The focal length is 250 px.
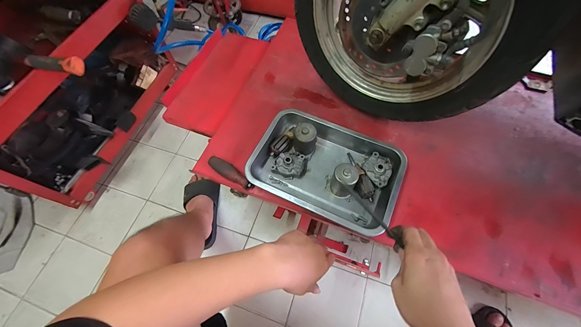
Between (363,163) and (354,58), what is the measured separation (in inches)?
8.72

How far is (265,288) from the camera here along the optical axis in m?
0.32

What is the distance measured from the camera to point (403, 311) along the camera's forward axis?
290 mm

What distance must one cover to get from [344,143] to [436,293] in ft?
1.24

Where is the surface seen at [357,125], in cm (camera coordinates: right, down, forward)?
(16.7, -9.4, 61.4)

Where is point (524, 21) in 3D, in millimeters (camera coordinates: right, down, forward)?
(318, -193, 334)

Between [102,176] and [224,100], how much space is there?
65.4 cm

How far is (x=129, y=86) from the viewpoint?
97.2 centimetres

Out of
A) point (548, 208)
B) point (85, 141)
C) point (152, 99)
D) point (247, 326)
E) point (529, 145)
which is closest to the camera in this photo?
point (548, 208)

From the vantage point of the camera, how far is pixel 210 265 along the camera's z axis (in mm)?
303

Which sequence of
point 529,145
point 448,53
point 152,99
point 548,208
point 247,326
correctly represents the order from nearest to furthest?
point 448,53, point 548,208, point 529,145, point 247,326, point 152,99

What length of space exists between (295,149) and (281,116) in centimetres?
8.5

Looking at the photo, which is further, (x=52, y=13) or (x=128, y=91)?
(x=128, y=91)

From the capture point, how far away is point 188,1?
1323 millimetres

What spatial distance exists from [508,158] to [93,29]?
113.5 centimetres

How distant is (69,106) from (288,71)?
2.908ft

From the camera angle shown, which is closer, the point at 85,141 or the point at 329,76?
the point at 329,76

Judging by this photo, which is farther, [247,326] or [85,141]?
[85,141]

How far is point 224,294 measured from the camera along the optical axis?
0.30 m

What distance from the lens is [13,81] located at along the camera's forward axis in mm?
611

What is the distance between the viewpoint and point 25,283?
31.65 inches

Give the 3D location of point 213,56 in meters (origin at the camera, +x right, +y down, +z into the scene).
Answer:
(-0.230, -0.318, 0.731)

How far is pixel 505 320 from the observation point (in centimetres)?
66.2
